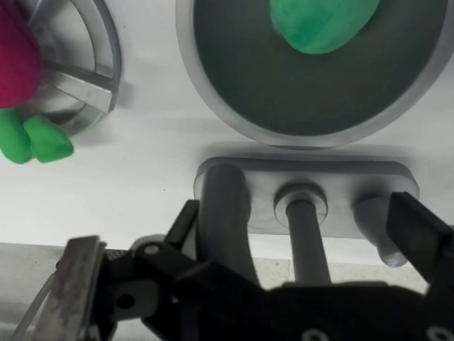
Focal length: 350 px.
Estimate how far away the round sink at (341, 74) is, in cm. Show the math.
Real span ≈ 15.5 cm
Edges: (188, 74), (439, 74)
Apparent span = 439 − 188 = 251 px
Distance = focal length × real span ÷ apparent span = 350 × 15.5 ÷ 251 = 21.6 cm
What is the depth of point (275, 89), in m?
0.23
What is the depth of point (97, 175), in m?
0.28
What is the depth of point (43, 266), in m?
1.17
